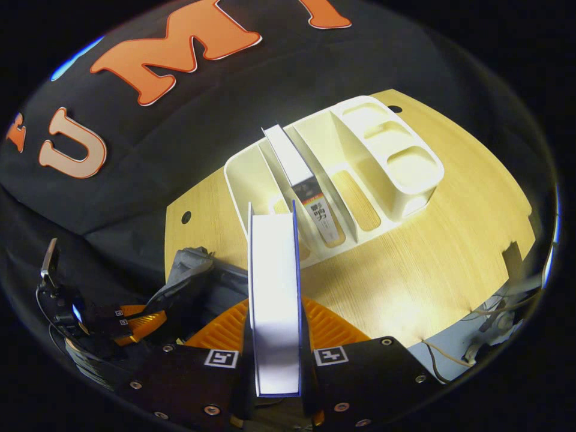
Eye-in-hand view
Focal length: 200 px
The spot at (329, 231) vs the bookshelf at (412, 186): is the first one farther from the camera? Answer yes or no.
Yes.
So how far away from us is the bag at (186, 264) in this picture? No need to be exact.
0.47 m.
How far from the camera would you say the spot at (236, 111) is? No need to be exact.
0.46 m.
What's the camera depth reading for the spot at (223, 248)? No need to be exact.
0.50 m.
quick q: the spot at (195, 263) under 1 m from the cam? Answer yes or no.
Yes.
